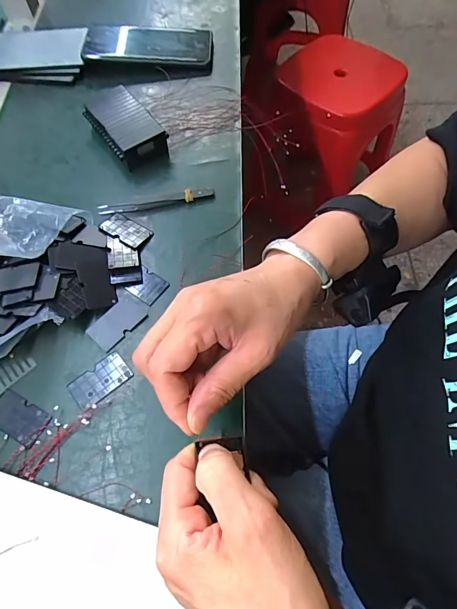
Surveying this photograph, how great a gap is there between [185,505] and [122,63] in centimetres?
51.2

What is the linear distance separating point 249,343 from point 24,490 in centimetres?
19.8

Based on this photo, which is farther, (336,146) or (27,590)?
(336,146)

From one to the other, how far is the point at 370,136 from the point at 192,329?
37.49 inches

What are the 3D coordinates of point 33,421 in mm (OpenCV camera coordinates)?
(-156, 93, 304)

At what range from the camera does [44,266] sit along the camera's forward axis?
0.35 m

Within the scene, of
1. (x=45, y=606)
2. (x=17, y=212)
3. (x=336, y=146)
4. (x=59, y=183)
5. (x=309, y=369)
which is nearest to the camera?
(x=45, y=606)

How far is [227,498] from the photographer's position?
0.19 meters

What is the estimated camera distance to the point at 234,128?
448 millimetres

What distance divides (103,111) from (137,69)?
10.6 centimetres

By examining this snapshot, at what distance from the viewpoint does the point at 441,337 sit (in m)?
0.28

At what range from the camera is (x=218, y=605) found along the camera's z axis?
0.17m

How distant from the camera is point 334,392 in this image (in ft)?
1.53

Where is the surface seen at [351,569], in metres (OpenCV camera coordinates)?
(0.122, 0.265, 0.392)

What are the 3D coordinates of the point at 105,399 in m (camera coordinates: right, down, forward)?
(-0.100, 0.077, 0.310)

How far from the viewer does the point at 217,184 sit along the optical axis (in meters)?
0.41

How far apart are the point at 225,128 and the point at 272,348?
0.31 meters

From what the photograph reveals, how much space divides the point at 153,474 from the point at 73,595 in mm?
86

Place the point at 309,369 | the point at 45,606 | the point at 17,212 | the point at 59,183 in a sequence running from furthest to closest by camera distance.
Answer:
the point at 309,369
the point at 59,183
the point at 17,212
the point at 45,606

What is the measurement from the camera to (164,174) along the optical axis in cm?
41.8

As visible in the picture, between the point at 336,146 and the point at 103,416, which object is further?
the point at 336,146

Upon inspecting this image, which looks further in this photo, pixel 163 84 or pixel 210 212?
pixel 163 84

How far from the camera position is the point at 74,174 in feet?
1.40
